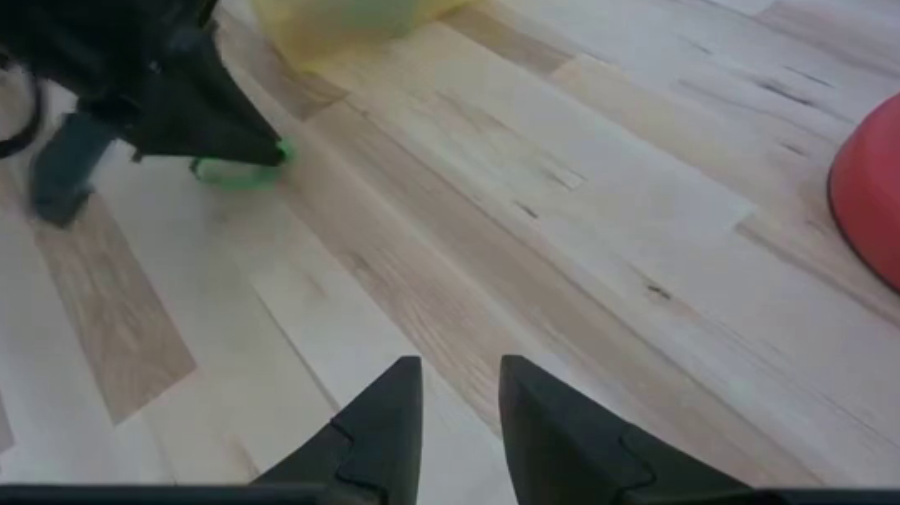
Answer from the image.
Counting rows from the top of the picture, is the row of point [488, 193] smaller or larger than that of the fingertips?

Smaller.

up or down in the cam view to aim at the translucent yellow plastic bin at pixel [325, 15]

Up.

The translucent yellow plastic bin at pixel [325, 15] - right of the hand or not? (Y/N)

N.

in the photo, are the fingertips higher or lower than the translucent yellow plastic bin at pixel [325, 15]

Lower.

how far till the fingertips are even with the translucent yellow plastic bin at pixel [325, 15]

30.6 cm.

